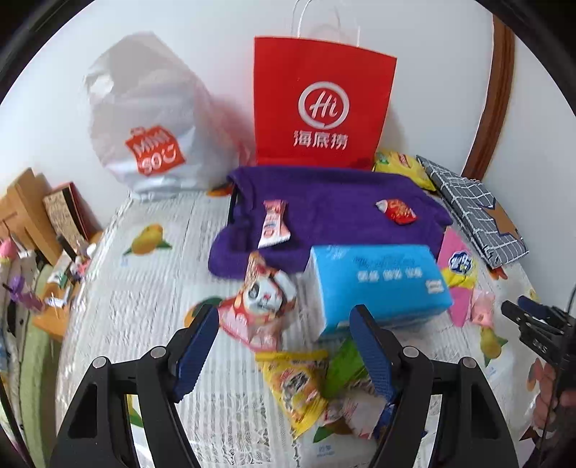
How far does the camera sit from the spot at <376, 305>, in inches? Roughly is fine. 7 in
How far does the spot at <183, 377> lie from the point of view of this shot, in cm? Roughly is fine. 7 cm
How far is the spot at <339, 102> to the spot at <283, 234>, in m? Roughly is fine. 0.24 m
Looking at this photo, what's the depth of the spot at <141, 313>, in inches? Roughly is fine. 9 in
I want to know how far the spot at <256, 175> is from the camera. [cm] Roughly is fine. 37 cm
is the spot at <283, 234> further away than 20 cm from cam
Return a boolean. True
